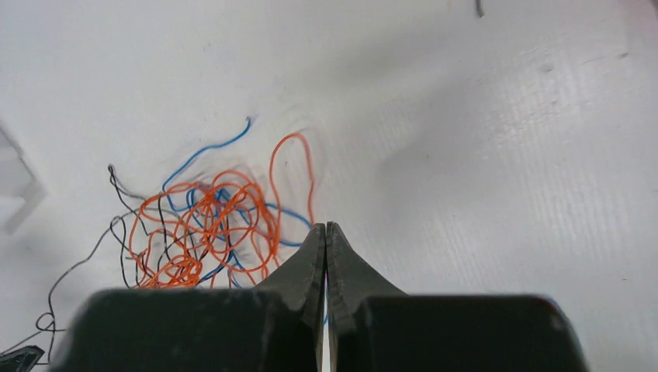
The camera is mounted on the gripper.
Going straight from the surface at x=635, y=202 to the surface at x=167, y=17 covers 325 mm.
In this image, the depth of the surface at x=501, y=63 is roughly 182 mm.
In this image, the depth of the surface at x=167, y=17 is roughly 251 mm.
